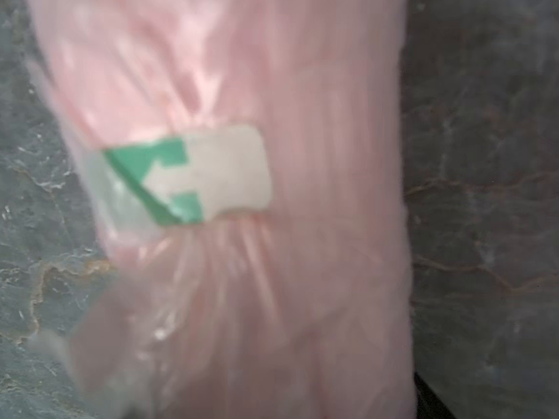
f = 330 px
Input: i need the depth for the point at 35,60
Output: 9.8 centimeters
Input: How far from the camera would you say the point at 41,410 is?
Output: 17.0 centimeters
Input: Can you tell if the point at 467,101 is more than 3 centimeters away from the camera?
Output: Yep
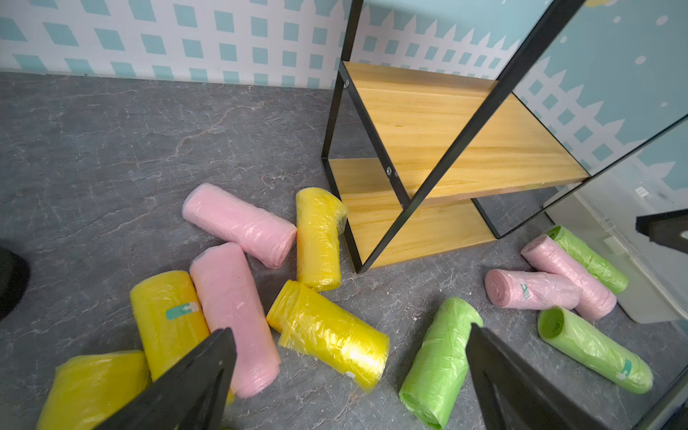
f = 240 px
Input: i need the depth for the yellow roll at pixel 327,335
Output: 25.2 centimeters
Input: How far from the camera would you say the point at 608,67 is?
Output: 55.7 centimeters
Input: Can you tell if the point at 507,309 is more than 20 centimeters away from the camera?
Output: Yep
